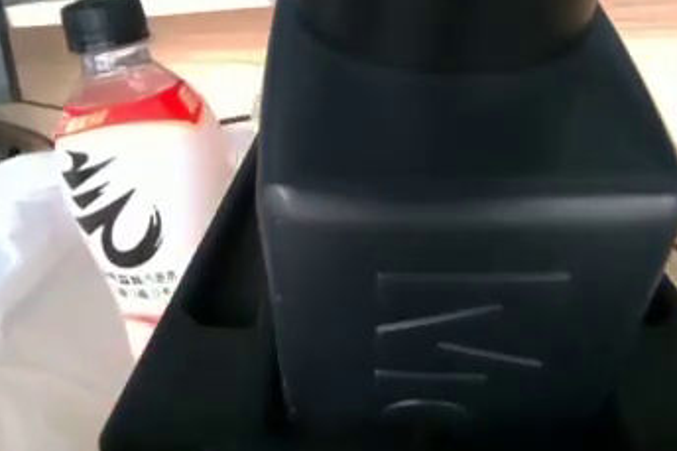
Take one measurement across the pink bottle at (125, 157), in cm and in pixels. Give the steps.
Actual size ≈ 6.2 cm
Edge pixels: (68, 188), (213, 112)
Apparent size = √((213 - 68)² + (188 - 112)²) = 164 px
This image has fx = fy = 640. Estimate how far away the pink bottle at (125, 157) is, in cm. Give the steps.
Depth = focal length · actual size / apparent size = 640 · 6.2 / 164 = 24.2 cm
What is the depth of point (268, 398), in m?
0.071
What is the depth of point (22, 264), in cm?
26.0
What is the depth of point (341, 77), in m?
0.062
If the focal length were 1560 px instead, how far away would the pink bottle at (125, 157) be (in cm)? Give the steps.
Depth = focal length · actual size / apparent size = 1560 · 6.2 / 164 = 59.0 cm
